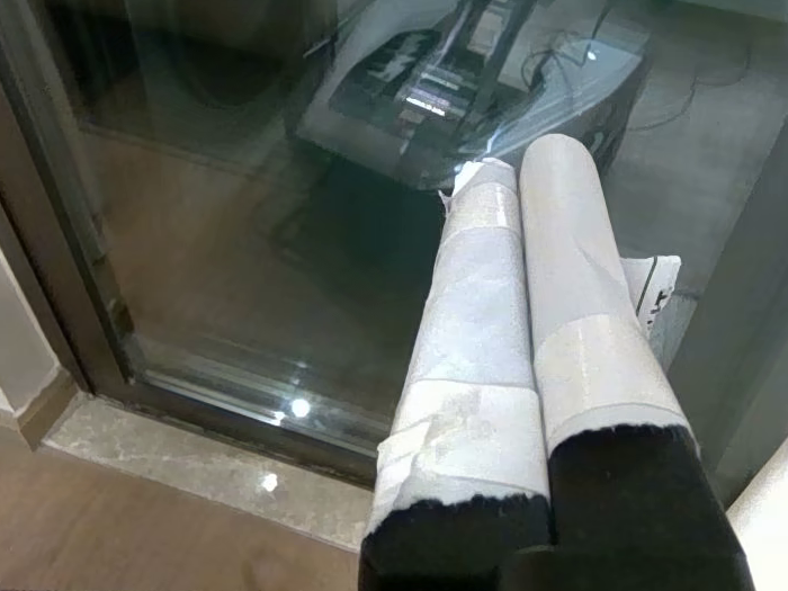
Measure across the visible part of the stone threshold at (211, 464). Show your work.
True size ≈ 7.3 cm
Endpoints: (201, 496), (219, 441)
Size in pixels = √((219 - 201)² + (496 - 441)²) = 58 px
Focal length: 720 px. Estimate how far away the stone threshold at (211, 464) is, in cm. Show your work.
Distance from the camera = focal length · true size / size in pixels = 720 · 7.3 / 58 = 90.6 cm
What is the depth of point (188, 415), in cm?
101.2
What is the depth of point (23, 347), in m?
0.94
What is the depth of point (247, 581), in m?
0.88
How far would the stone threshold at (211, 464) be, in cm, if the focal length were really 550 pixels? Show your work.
Distance from the camera = focal length · true size / size in pixels = 550 · 7.3 / 58 = 69.2 cm
